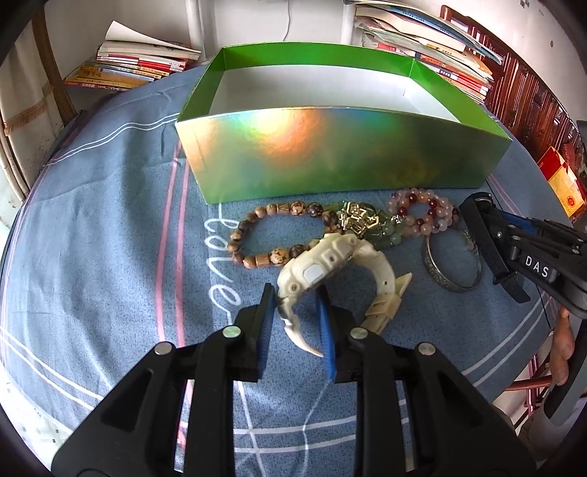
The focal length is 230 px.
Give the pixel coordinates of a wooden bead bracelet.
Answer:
[254,217]

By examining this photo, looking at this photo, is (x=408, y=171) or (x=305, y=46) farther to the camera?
(x=305, y=46)

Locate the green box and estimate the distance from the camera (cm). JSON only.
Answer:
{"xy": [330, 158], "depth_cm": 13.6}

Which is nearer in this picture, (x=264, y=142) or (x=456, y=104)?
(x=264, y=142)

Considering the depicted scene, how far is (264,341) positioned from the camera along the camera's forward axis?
83mm

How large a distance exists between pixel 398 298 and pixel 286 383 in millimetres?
77

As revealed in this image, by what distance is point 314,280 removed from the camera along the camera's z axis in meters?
0.10

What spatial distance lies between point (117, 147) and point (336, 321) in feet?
0.99

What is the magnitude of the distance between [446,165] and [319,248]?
140 mm

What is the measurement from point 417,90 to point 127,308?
0.41 metres

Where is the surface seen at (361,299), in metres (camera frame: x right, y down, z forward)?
(0.042, 0.040, 0.128)

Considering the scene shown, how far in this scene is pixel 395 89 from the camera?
26.8cm

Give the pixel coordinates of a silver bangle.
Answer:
(440, 275)

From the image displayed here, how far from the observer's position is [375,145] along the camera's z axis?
0.423ft

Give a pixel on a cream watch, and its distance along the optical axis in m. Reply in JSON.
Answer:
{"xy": [330, 257], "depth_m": 0.099}

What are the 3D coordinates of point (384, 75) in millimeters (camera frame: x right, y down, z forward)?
(133, -229, 249)

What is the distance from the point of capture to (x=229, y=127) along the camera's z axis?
0.11m

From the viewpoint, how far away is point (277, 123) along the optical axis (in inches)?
4.29

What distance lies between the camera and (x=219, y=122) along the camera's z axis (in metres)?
0.10

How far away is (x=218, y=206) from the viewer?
16.2 centimetres

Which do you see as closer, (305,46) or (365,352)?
(365,352)
